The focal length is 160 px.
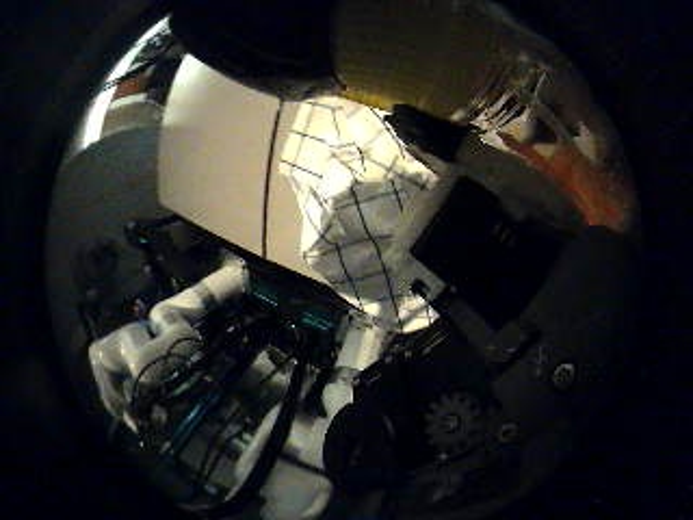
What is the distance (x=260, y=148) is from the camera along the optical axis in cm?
26.8

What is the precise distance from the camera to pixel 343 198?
22.5 centimetres

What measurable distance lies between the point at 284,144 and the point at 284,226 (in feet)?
0.522

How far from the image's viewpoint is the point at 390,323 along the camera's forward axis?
0.982 ft

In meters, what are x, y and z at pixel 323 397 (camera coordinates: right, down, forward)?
(-0.046, 0.306, 0.283)

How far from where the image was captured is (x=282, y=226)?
1.045 ft

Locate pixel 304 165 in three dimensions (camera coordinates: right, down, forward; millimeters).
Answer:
(-69, -154, 254)

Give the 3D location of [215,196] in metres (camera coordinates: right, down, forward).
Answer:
(-0.351, -0.163, 0.355)

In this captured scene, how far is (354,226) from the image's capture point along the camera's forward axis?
0.758 feet

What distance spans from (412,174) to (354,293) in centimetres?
20.3

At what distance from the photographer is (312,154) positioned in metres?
0.243

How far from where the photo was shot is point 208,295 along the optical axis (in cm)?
37.7

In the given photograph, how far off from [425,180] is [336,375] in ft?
1.309

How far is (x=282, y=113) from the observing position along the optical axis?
0.230 meters

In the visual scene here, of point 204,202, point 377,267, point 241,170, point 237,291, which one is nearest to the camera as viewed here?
point 377,267

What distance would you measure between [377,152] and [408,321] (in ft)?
0.947

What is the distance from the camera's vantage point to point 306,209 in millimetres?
226

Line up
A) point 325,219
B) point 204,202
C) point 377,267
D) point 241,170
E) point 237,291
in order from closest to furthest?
point 325,219 → point 377,267 → point 241,170 → point 204,202 → point 237,291

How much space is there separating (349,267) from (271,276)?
1.052 ft

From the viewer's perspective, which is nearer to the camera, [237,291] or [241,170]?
[241,170]

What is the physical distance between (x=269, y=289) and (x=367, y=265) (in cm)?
38.2

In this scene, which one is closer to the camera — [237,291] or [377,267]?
[377,267]

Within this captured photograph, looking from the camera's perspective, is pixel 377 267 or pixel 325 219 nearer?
pixel 325 219
